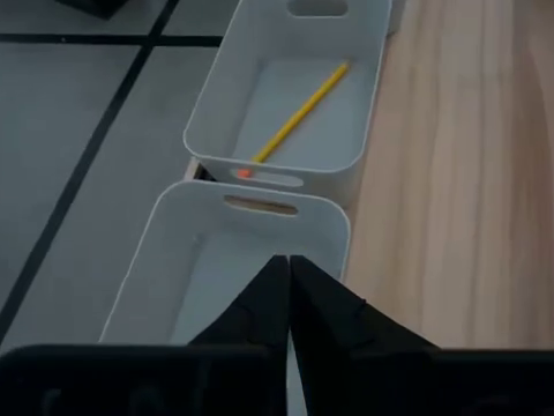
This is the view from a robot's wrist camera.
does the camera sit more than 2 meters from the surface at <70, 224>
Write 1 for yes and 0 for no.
0
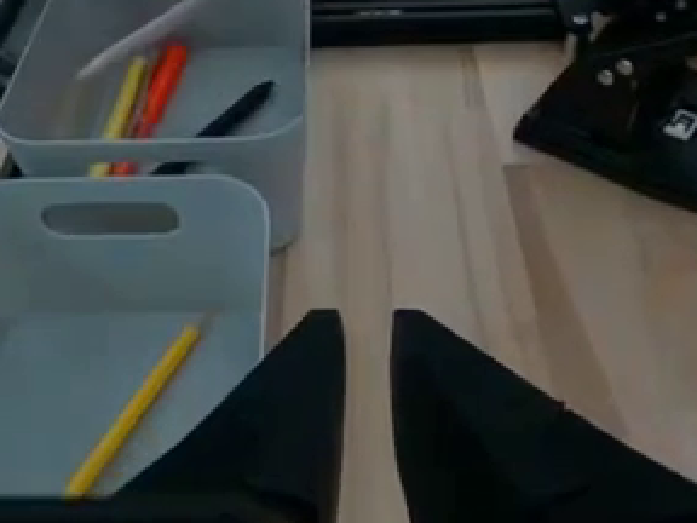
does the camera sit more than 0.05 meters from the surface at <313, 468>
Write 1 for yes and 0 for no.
1
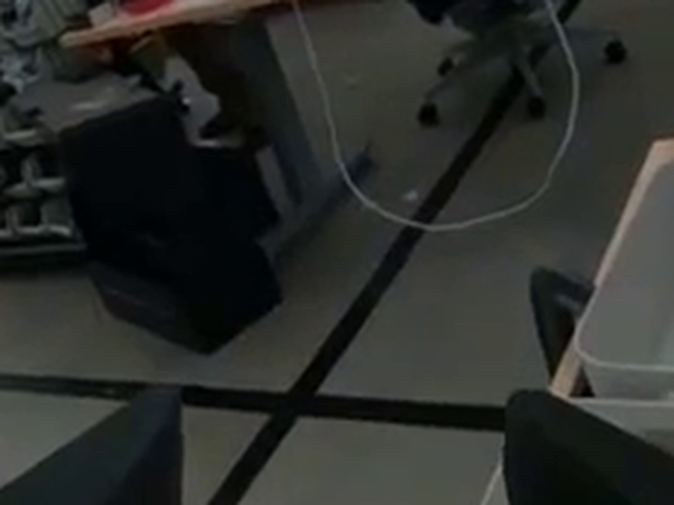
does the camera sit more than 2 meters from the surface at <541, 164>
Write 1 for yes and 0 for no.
1
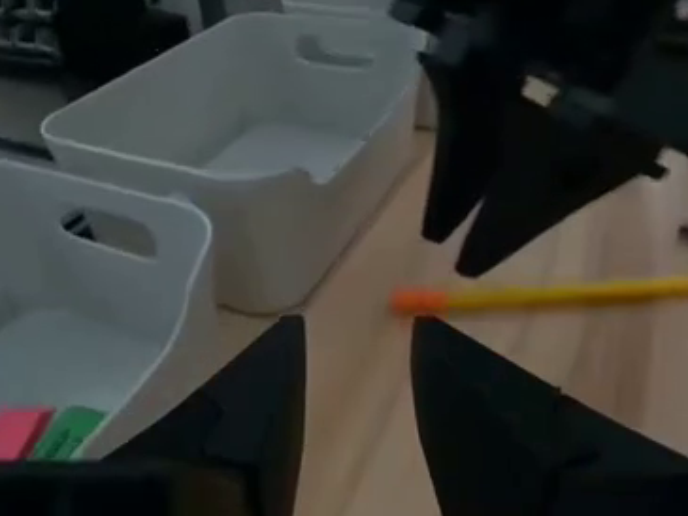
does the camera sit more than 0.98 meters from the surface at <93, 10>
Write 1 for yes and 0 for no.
1
